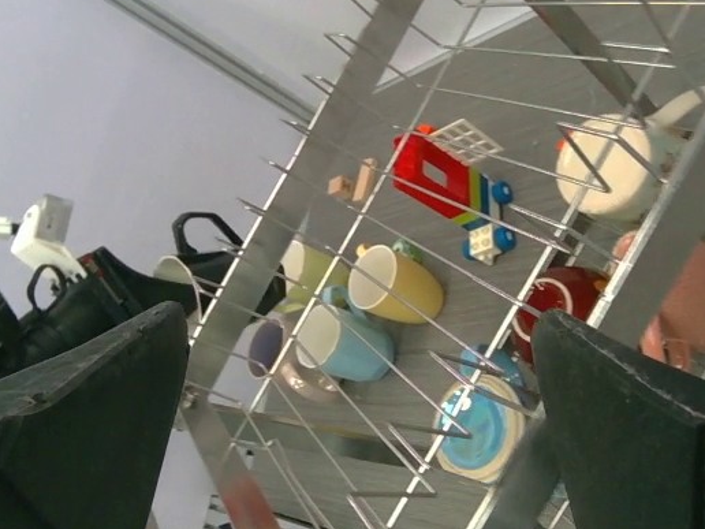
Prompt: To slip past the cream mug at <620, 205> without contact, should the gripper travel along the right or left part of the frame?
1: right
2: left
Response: 2

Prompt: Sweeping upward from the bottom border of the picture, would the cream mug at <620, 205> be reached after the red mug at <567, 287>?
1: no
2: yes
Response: 2

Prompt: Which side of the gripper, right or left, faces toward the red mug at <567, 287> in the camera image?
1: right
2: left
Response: 1

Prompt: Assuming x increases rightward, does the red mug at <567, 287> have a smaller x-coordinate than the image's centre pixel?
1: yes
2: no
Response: 2

